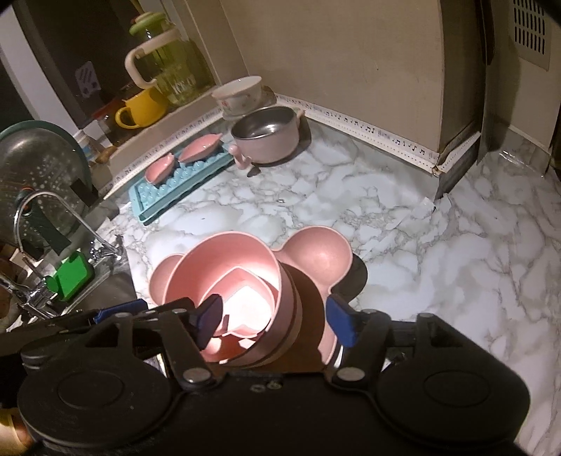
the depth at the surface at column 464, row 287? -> 24.2 cm
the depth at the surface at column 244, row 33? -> 42.7 cm
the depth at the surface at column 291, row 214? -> 38.5 cm
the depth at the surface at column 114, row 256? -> 48.2 cm
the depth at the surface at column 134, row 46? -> 39.3 cm
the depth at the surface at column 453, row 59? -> 18.7 cm
